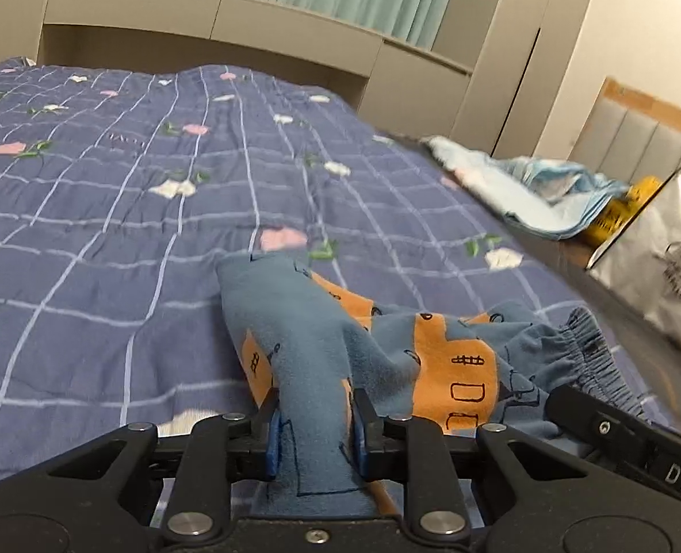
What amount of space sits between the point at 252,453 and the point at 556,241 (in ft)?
3.010

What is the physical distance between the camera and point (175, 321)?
235mm

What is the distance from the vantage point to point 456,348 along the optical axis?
0.196 metres

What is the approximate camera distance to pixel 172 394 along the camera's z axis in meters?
0.189

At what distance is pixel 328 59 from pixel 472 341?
168.0cm

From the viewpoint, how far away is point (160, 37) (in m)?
1.462

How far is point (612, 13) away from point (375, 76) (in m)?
1.328

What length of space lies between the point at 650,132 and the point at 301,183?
57.92 inches

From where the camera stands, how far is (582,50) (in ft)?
5.753

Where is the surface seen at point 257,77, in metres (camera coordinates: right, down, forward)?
(-0.218, -0.539, 1.062)

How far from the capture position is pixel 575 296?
0.403 meters

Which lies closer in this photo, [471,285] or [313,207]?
[471,285]

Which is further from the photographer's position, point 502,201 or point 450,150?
point 450,150

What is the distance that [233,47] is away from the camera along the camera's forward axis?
155.0 cm

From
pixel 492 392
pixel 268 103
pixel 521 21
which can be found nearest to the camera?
pixel 492 392

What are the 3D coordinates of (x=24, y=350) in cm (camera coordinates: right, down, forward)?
(-16.6, 3.7, 18.0)

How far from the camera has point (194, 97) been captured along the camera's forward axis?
82.1cm

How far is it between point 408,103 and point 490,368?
1.816 meters

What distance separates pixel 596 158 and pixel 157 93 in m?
1.543

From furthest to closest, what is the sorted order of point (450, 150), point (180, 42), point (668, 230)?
point (180, 42)
point (450, 150)
point (668, 230)

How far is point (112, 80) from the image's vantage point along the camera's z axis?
84.1 centimetres

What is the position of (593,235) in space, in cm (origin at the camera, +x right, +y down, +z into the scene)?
(58.9, -9.9, 87.6)

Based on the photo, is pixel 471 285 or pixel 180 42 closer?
pixel 471 285
